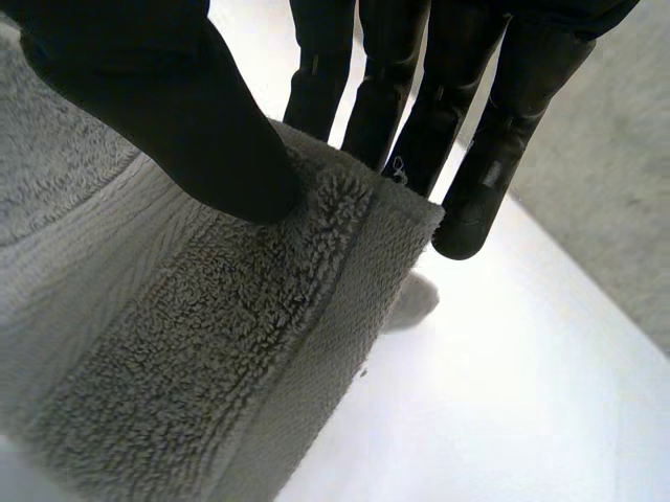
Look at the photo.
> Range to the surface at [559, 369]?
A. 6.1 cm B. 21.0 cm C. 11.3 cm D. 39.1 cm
D. 39.1 cm
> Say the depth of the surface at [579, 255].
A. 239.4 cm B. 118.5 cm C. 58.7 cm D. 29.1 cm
C. 58.7 cm
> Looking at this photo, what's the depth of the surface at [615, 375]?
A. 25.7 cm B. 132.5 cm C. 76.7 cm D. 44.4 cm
D. 44.4 cm
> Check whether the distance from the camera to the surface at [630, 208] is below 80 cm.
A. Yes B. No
A. Yes
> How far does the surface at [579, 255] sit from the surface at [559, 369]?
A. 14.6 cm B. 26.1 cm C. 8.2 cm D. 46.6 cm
B. 26.1 cm
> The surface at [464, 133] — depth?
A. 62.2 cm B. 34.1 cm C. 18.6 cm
A. 62.2 cm
